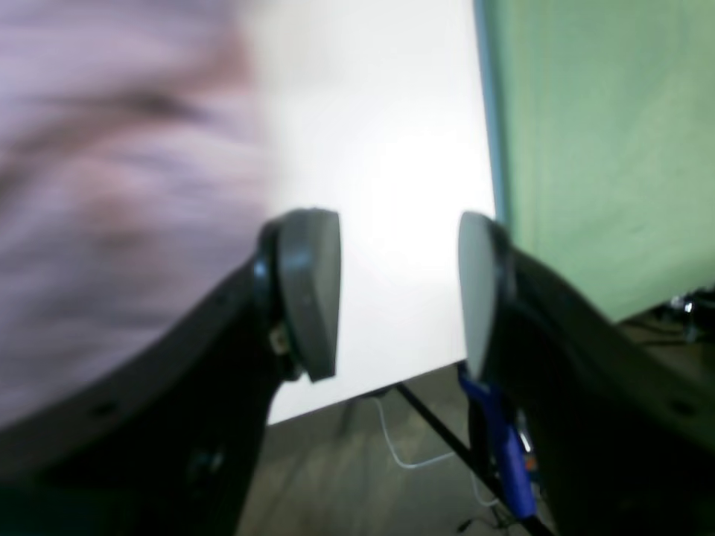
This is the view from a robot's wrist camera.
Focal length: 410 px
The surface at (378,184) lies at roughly 19 centimeters from the camera.
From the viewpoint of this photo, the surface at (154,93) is 16 centimeters away.
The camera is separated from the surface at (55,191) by 16 centimeters.
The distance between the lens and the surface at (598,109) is 22 centimeters.
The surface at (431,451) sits 103 centimeters from the camera.
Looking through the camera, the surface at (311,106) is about 18 centimeters away.
